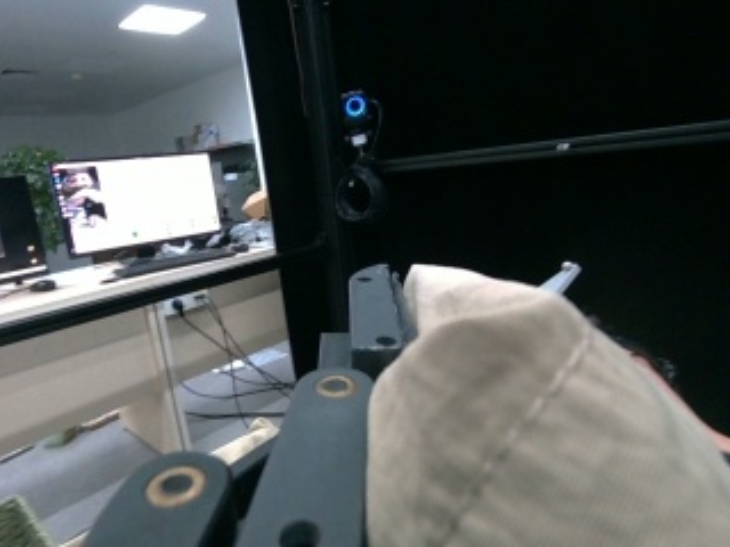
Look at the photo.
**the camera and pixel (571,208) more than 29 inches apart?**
Yep

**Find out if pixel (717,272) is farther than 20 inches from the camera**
Yep

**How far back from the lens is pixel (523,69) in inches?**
Approx. 45.6 inches

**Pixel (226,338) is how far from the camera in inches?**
Approx. 72.6 inches

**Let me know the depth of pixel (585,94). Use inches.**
Approx. 42.9 inches

